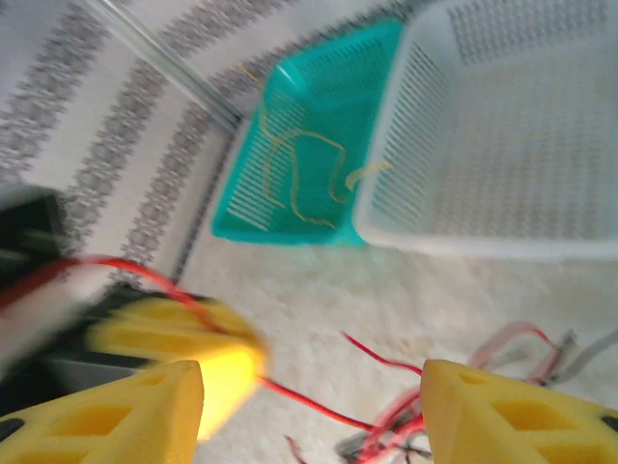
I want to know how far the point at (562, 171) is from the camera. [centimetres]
41.0
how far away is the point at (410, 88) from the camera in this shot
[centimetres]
49.4
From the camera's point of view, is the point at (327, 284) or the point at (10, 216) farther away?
point at (327, 284)
